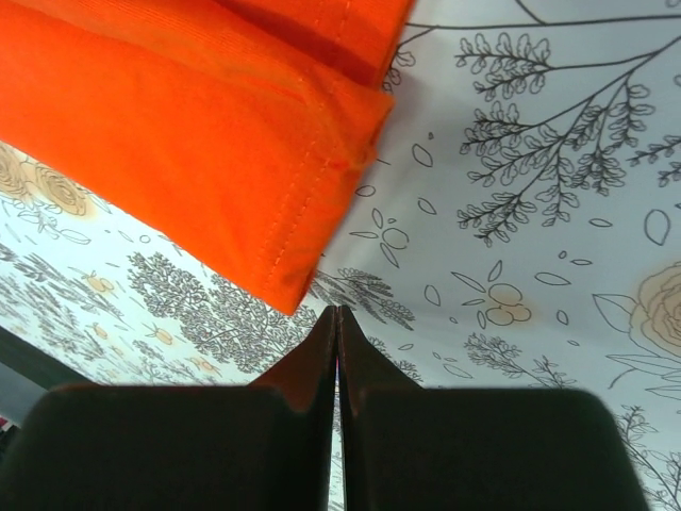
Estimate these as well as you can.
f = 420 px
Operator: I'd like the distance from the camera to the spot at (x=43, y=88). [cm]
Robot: 14.1
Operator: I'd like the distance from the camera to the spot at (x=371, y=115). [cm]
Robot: 8.9
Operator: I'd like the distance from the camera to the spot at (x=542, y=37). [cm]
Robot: 8.1
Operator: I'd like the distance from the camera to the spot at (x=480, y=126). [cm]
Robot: 9.7
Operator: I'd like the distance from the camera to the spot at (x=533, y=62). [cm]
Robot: 8.4
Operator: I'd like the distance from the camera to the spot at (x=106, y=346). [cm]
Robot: 29.1
